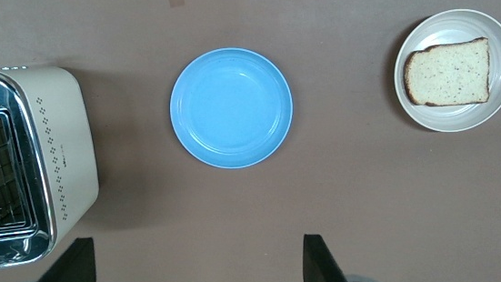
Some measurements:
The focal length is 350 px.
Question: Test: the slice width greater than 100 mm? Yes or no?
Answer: Yes.

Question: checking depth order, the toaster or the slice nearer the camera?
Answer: The toaster.

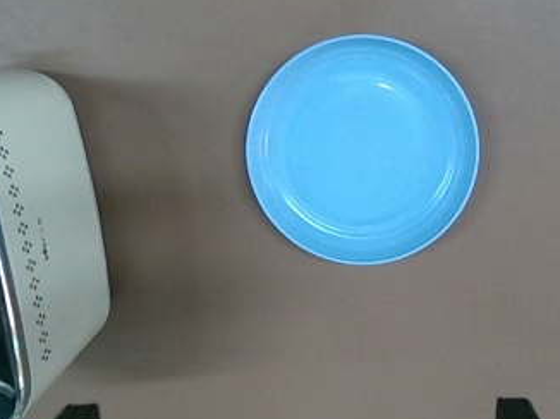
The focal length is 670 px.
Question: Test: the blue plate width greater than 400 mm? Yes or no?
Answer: No.

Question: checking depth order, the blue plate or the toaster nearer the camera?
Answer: The toaster.

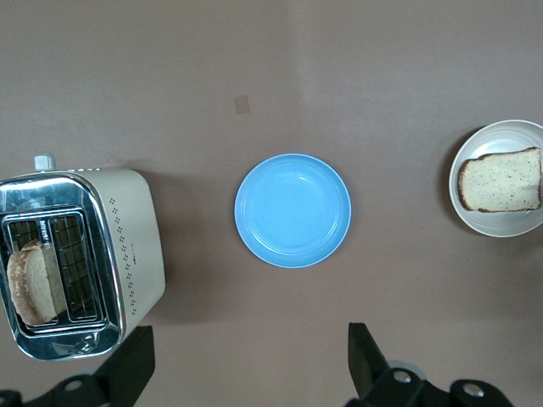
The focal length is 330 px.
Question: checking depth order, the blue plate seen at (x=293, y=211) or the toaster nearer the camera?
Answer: The toaster.

